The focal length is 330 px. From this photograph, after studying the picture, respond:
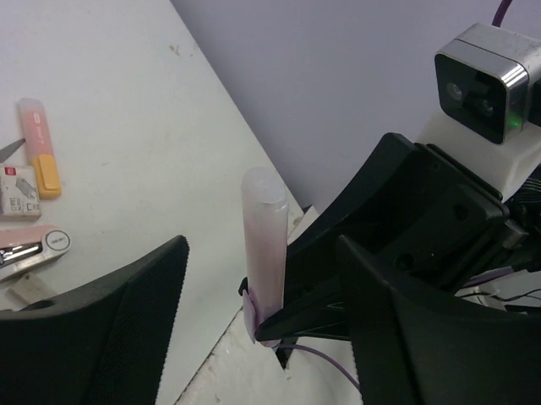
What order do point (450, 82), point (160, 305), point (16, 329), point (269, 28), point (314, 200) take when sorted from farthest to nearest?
point (314, 200) → point (269, 28) → point (450, 82) → point (160, 305) → point (16, 329)

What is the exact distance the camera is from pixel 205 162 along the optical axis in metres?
0.574

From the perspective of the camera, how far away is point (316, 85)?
711 mm

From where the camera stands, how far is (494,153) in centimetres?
15.5

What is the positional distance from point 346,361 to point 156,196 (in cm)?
48.4

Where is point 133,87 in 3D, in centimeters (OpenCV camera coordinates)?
(-22.2, -18.4, 51.0)

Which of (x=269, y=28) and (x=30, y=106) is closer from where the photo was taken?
(x=30, y=106)

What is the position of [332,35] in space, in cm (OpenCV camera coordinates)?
(11.5, -34.6, 66.4)

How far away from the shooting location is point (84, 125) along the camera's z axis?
16.28 inches

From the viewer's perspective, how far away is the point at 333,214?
0.183m

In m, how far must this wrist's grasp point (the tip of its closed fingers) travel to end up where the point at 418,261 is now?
0.073

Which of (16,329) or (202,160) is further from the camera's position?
(202,160)

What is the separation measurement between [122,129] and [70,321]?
44.8 cm

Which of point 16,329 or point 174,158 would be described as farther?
point 174,158

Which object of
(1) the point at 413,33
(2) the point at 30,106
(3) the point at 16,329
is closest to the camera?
(3) the point at 16,329

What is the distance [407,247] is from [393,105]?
0.594 meters

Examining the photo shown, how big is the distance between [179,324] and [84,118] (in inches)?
11.29

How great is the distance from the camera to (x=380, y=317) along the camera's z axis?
3.62 inches

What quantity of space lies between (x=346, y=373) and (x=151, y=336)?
1.973 feet

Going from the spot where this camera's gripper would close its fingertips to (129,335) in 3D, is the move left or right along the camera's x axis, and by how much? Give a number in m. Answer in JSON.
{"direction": "left", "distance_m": 0.034}

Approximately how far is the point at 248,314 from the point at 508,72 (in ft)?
0.516

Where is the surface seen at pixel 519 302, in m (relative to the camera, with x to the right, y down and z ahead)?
(0.557, 0.223, 0.744)

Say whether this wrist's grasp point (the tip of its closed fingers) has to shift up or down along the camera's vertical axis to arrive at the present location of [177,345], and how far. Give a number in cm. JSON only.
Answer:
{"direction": "down", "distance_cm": 14.2}

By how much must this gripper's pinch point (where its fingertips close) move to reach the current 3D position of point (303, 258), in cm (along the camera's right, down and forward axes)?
(2.4, 0.6, 3.6)

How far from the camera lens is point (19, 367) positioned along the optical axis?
0.055m

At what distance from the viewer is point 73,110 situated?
410 mm

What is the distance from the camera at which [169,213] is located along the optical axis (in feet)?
1.520
